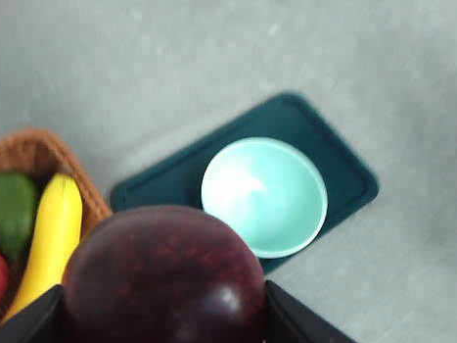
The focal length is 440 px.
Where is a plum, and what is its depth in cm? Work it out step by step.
Pixel: (162, 298)
Edges: (62, 312), (263, 312)
Size in pixels = 263 − 62 = 201 px
True size ≈ 5.1 cm
Depth = focal length × true size ÷ size in pixels = 440 × 5.1 ÷ 201 = 11.2 cm
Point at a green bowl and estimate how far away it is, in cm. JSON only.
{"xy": [262, 187], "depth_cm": 48.3}
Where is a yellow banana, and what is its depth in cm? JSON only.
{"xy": [58, 215], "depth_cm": 39.2}
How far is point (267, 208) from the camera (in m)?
0.475
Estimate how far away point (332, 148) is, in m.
0.513
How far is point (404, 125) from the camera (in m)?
0.534
